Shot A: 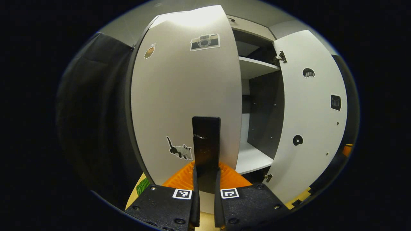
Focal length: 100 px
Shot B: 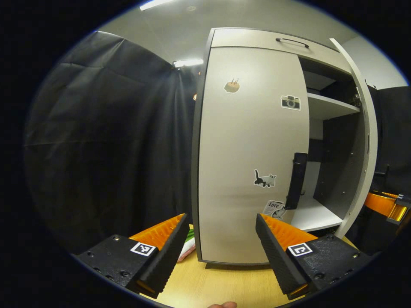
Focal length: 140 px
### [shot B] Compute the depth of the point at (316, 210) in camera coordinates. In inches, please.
14.4 in

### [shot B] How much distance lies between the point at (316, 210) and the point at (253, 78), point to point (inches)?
22.8 in

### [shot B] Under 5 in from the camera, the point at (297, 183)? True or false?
False

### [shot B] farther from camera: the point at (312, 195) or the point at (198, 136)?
The point at (312, 195)

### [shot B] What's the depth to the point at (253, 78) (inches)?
9.6 in

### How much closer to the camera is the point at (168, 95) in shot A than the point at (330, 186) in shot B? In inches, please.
8.5 in

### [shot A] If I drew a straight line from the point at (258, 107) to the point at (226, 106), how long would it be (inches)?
13.9 in

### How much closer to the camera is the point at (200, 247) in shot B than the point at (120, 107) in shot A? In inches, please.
8.0 in

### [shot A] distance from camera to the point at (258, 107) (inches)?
16.3 in

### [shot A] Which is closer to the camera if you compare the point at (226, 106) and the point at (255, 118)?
The point at (226, 106)

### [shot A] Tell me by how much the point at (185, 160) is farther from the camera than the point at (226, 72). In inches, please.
0.8 in

